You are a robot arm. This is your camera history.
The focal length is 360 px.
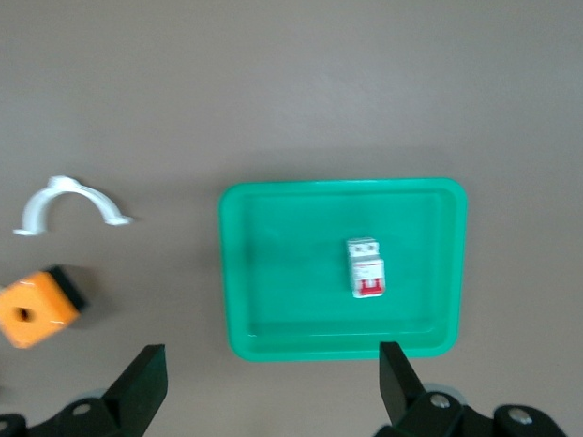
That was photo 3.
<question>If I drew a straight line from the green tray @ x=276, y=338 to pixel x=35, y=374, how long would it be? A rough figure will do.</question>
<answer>0.39 m.</answer>
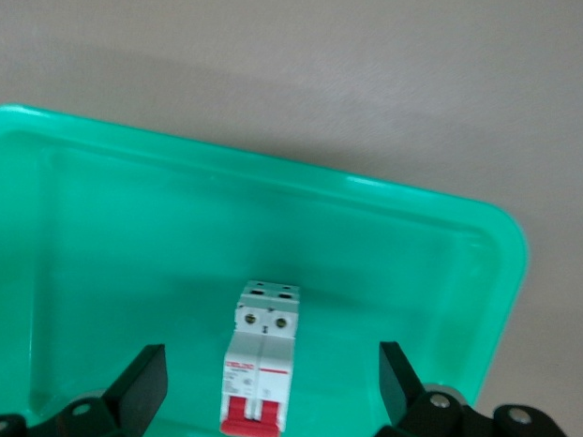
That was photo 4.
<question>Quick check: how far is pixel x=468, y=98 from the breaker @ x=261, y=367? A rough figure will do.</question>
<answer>0.19 m.</answer>
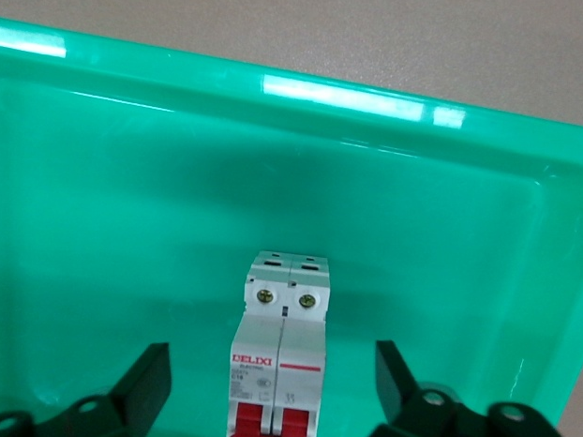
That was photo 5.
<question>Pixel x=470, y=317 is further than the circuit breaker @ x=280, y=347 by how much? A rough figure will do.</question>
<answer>0.06 m.</answer>
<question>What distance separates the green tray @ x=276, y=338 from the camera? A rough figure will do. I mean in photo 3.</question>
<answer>0.55 m.</answer>
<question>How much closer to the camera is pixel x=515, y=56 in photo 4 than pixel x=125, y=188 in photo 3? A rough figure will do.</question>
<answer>0.30 m.</answer>
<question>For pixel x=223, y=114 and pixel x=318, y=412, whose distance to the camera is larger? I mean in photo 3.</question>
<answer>Pixel x=318, y=412.</answer>
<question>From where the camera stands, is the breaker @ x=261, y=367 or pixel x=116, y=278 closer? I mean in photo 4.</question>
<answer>The breaker @ x=261, y=367.</answer>
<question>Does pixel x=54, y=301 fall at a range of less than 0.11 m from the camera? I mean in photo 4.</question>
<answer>No.</answer>
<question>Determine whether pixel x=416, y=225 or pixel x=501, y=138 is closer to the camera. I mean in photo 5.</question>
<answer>Pixel x=501, y=138.</answer>
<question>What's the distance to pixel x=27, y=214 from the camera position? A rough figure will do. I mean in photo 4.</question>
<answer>0.24 m.</answer>
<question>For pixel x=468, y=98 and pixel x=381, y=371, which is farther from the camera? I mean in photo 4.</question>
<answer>Pixel x=468, y=98.</answer>
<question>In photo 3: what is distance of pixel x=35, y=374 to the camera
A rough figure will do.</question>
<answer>0.57 m.</answer>
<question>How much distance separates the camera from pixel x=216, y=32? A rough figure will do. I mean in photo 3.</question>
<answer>0.46 m.</answer>
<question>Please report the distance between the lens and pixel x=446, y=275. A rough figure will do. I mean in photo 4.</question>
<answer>0.24 m.</answer>
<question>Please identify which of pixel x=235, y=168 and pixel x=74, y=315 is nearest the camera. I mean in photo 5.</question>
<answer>Pixel x=235, y=168.</answer>
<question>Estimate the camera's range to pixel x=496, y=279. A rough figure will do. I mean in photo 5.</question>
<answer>0.19 m.</answer>
